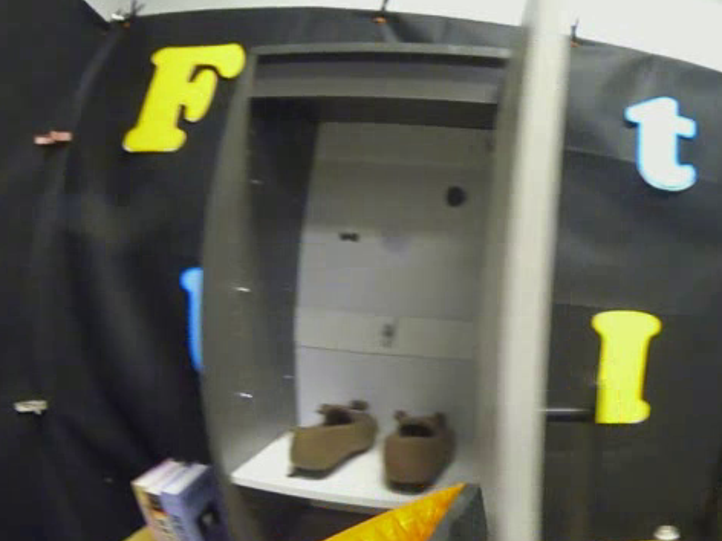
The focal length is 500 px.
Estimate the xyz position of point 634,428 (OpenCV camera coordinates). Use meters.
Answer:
(0.569, 0.413, 0.933)

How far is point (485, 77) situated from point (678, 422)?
37.10 inches

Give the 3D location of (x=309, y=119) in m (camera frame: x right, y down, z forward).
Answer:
(-0.102, -0.269, 0.792)

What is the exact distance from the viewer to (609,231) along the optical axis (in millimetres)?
969

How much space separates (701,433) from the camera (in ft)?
2.929

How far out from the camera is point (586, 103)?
999 mm

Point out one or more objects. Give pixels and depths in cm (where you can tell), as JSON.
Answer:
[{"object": "grey shoe cabinet", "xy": [274, 271], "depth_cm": 78.7}, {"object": "dark handle", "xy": [568, 414]}]

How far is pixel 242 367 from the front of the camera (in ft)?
2.262

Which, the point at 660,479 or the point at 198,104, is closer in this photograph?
the point at 660,479

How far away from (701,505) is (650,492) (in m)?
0.152

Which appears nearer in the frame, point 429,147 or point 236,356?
point 236,356

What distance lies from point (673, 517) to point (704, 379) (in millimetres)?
414

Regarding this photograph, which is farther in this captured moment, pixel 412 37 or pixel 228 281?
pixel 412 37

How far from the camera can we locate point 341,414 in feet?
2.399

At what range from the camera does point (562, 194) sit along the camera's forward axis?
994 millimetres

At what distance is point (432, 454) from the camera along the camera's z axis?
0.599 metres

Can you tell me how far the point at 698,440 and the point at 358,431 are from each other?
80.1 cm

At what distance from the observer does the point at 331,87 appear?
0.592 metres
